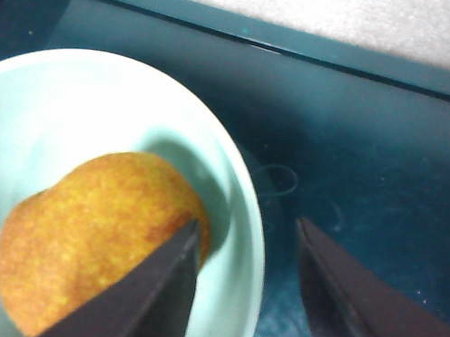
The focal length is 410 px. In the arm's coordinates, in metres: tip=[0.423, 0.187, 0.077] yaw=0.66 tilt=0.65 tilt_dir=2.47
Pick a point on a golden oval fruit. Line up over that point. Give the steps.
Golden oval fruit: at (85, 235)
Spot straight below the gripper: (249, 232)
Gap right in the image: about -0.044 m
Gap up in the image: about -0.001 m
Image right, in the arm's axes = (cos(yaw), sin(yaw)) = (cos(0.66), sin(0.66)) = (0.790, 0.613)
Image up, in the arm's axes = (-sin(yaw), cos(yaw)) = (-0.613, 0.790)
Move = gap right * image right + gap up * image up = -0.044 * (0.790, 0.613) + (-0.001) * (-0.613, 0.790) = (-0.034, -0.028) m
Target = tip + move = (0.423, 0.187) + (-0.034, -0.028) = (0.389, 0.159) m
Distance to move = sqrt((-0.034)^2 + (-0.028)^2) = 0.044 m
Already lined up (within 0.02 m)? 0.044 >= 0.02, so no
